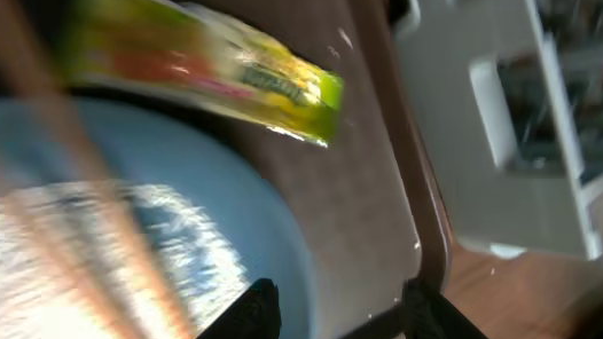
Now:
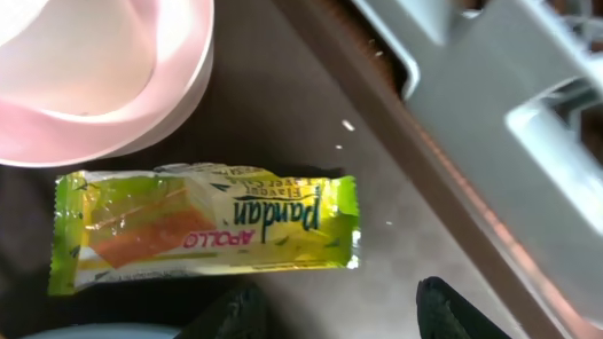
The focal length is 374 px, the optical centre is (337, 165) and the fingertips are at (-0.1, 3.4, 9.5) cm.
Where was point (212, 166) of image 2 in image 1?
[232, 24]
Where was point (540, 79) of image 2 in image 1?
[505, 41]
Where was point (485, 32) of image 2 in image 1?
[489, 7]
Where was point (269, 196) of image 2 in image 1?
[273, 68]
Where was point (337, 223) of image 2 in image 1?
[318, 110]
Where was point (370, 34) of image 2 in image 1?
out of view
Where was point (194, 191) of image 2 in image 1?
[210, 41]
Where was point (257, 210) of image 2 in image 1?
[259, 76]
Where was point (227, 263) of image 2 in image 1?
[227, 107]
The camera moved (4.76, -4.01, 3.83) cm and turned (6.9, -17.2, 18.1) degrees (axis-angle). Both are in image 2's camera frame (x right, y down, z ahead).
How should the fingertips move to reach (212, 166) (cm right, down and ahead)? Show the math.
Match in image 1: (232, 24)
Lens distortion: small
With the camera's turn undone = (232, 24) rotated by (-6.9, 17.2, -18.1) degrees = (318, 98)
Parallax in x = 318 - 212 = 106 px
Pixels from centre = 318 - 337 = -19 px
Depth = (focal length × move right - pixels from centre × move ahead) / parallax = (374 × 4.76 - (-19) × 3.83) / 106 = (1780.24 - (-72.77)) / 106 = 1853.01 / 106 = 17.5 cm
Right of the camera = (x - centre x) × depth / focal length = (212 - 337) × 17.5 / 374 = -5.8 cm
Down from the camera = (y - centre y) × depth / focal length = (166 - 165) × 17.5 / 374 = 0.0 cm
From the fingertips = (right, down, depth) - fingertips = (-5.8, 0.0, 17.5) - (-0.1, 3.4, 9.5) = (-5.7, -3.4, 8.0) cm
Between the fingers? no
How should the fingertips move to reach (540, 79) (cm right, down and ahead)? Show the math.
Match in image 1: (505, 41)
Lens distortion: small
With the camera's turn undone = (505, 41) rotated by (-6.9, 17.2, -18.1) degrees = (601, 0)
Parallax in y = 0 - 79 = -79 px
Pixels from centre = 0 - 165 = -165 px
Depth = (focal length × move down - pixels from centre × move ahead) / parallax = (374 × (-4.01) - (-165) × 3.83) / (-79) = (-1499.74 - (-631.95)) / (-79) = -867.79 / (-79) = 11.0 cm
Right of the camera = (x - centre x) × depth / focal length = (540 - 337) × 11.0 / 374 = 6.0 cm
Down from the camera = (y - centre y) × depth / focal length = (79 - 165) × 11.0 / 374 = -2.5 cm
From the fingertips = (right, down, depth) - fingertips = (6.0, -2.5, 11.0) - (-0.1, 3.4, 9.5) = (6.1, -5.9, 1.5) cm
Between the fingers? no
